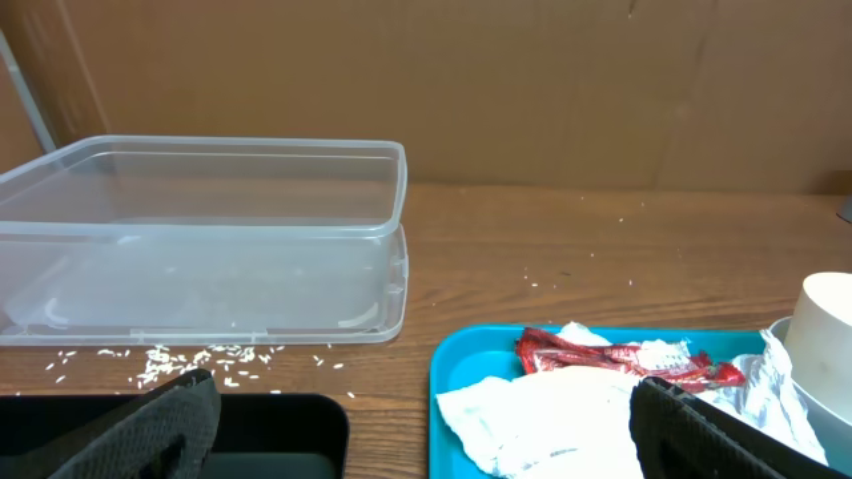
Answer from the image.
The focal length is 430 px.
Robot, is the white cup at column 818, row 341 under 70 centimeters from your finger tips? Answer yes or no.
yes
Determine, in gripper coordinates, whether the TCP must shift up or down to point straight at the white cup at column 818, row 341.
down
